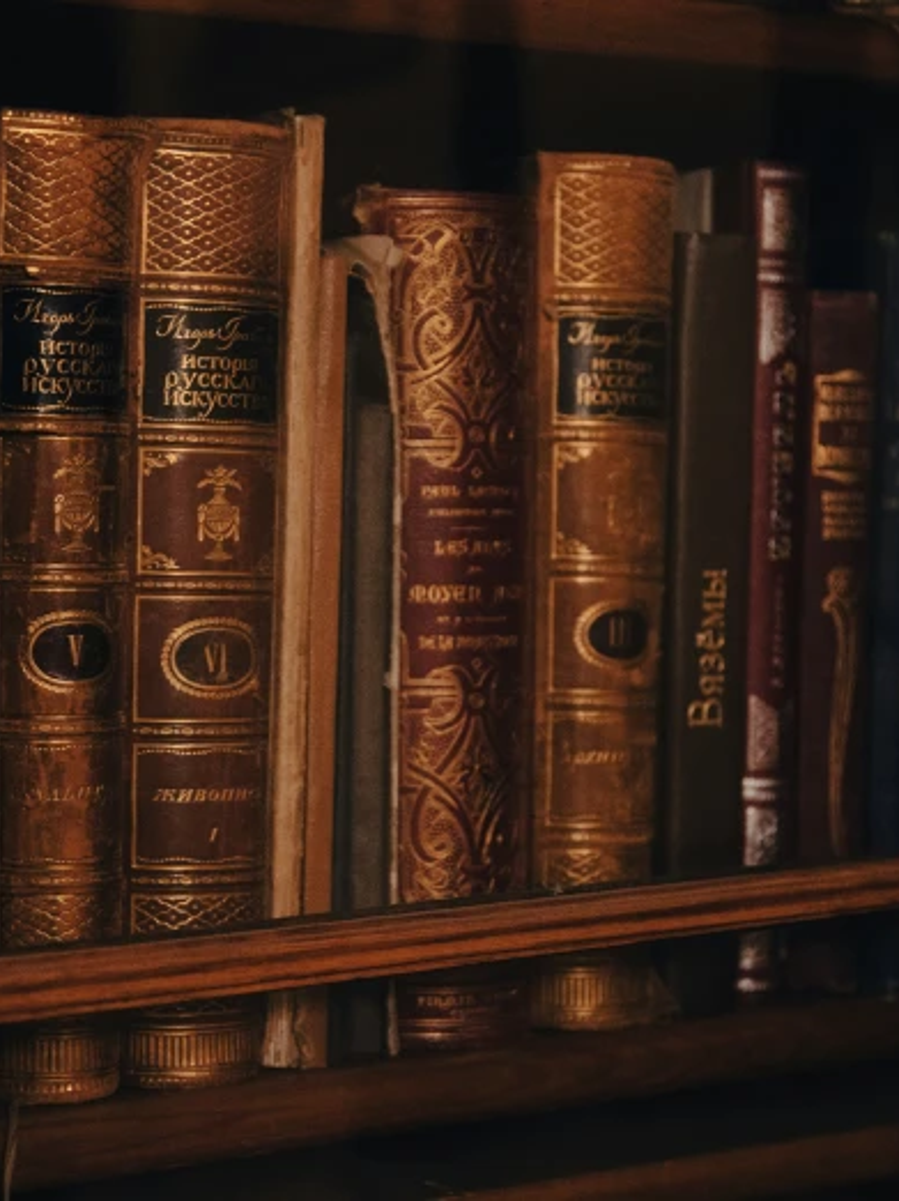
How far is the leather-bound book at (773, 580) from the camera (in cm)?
91.7
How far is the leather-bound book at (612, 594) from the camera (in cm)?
86.4
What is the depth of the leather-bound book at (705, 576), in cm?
89.5
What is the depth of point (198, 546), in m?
0.771
